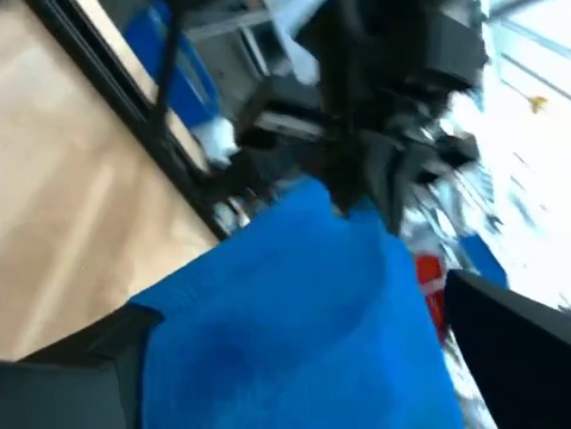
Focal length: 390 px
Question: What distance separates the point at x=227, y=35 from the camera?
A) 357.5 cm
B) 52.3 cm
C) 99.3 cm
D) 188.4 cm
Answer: A

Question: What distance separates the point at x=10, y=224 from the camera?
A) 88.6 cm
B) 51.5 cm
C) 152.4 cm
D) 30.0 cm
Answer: D

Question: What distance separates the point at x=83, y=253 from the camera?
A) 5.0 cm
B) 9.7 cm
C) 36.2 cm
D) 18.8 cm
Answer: C

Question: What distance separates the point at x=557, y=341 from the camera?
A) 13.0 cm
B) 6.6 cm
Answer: B

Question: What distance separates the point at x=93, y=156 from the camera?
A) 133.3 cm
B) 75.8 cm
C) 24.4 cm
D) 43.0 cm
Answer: D

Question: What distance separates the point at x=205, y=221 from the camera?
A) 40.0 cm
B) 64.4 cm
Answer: B

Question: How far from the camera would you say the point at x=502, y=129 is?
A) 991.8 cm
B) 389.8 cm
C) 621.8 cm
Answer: B

